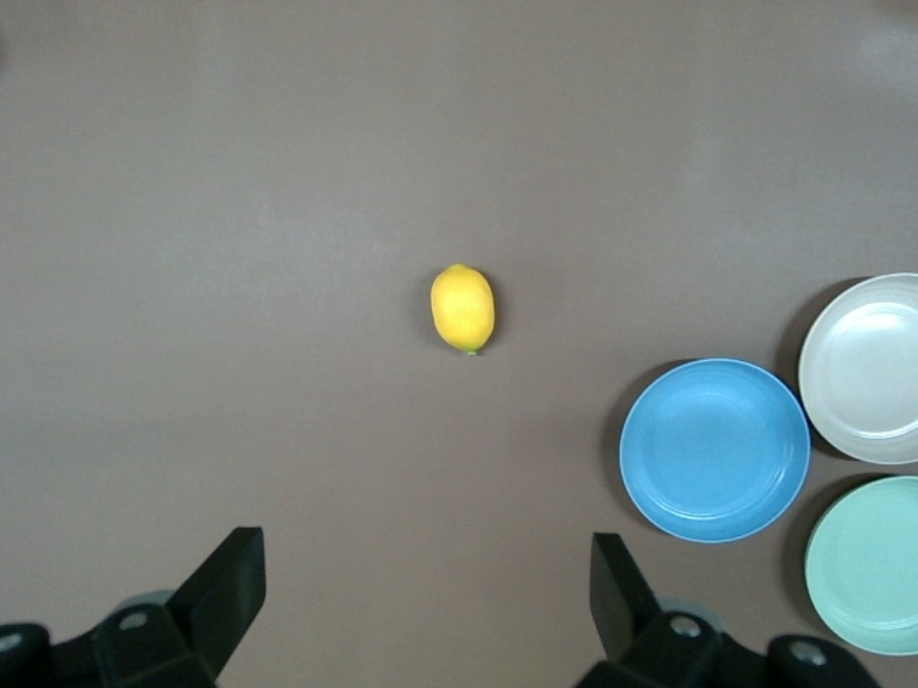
the depth at the lemon at pixel (461, 293) in cm?

Looking through the camera, the lemon at pixel (461, 293) is about 54.6 cm away.

Please work out how wide the lemon at pixel (461, 293) is. Give it in cm.

For the lemon at pixel (461, 293), the width is 6.1 cm.

Along its longest axis, how long is the lemon at pixel (461, 293) in cm?

The longest visible dimension of the lemon at pixel (461, 293) is 8.7 cm.

